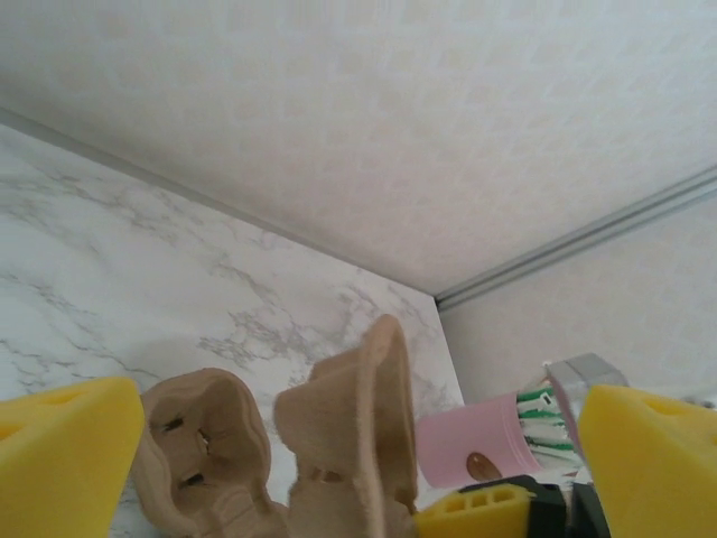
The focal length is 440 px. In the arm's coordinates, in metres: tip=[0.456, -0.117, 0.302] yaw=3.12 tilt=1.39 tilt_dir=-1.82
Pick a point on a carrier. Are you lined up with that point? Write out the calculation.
Carrier: pixel (359, 426)
Going straight down, the gripper lands: left of the picture
Offset right in the picture ≈ 0.039 m
Offset up in the picture ≈ 0.017 m
Picture right, in the arm's axes = (cos(yaw), sin(yaw)) = (cos(3.12), sin(3.12)) = (-1.000, 0.022)
Picture up, in the arm's axes = (-sin(yaw), cos(yaw)) = (-0.022, -1.000)
Move = offset right · picture right + offset up · picture up = 0.039 · (-1.000, 0.022) + 0.017 · (-0.022, -1.000) = (-0.039, -0.016) m
Target = tip + move = (0.456, -0.117) + (-0.039, -0.016) = (0.417, -0.133) m
Length of the move = √((-0.039)² + (-0.016)²) = 0.042 m
Lined up (within 0.02 m)? 0.042 ≥ 0.02, so no
